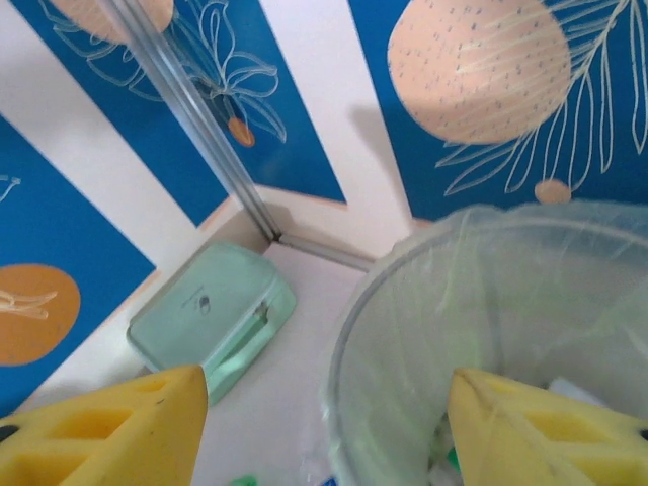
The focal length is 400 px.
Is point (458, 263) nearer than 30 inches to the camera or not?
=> yes
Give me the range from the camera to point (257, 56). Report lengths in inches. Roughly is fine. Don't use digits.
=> twenty-one inches
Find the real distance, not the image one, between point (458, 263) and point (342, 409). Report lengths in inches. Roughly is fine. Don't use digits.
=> six inches
